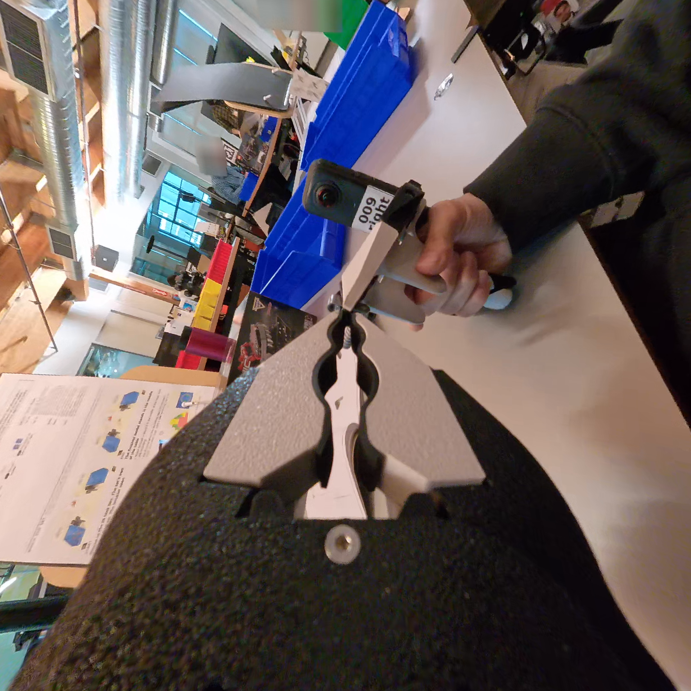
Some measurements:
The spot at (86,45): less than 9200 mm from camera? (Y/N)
Y.

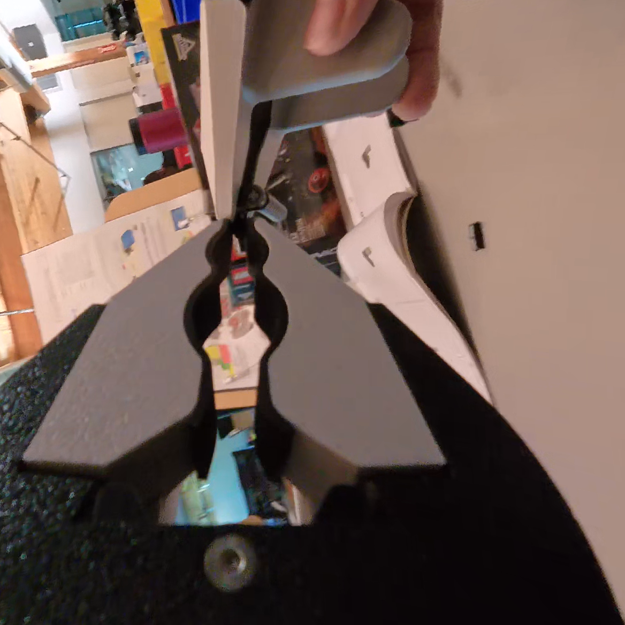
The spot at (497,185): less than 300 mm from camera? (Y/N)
Y.

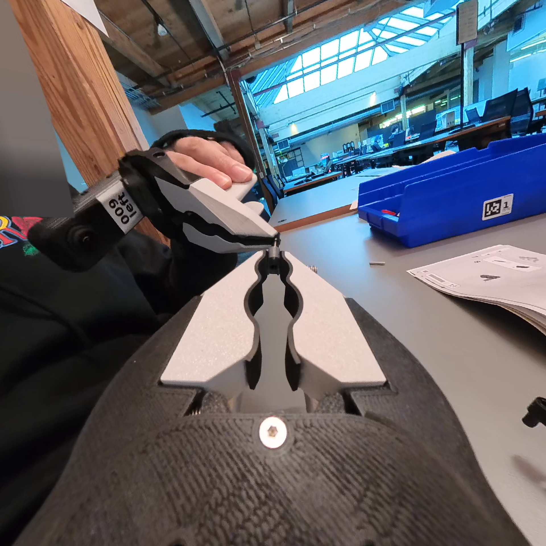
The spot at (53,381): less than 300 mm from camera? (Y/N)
Y.

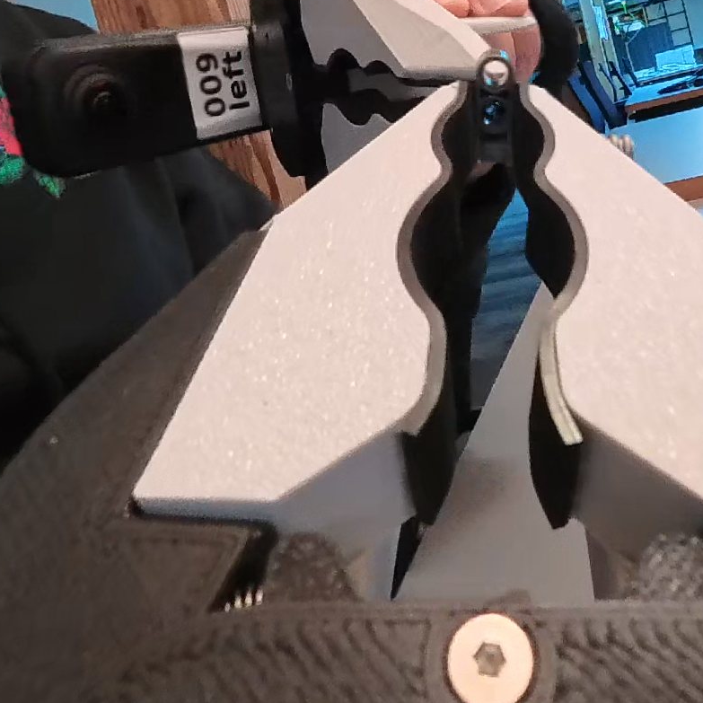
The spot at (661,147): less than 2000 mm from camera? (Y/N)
Y.

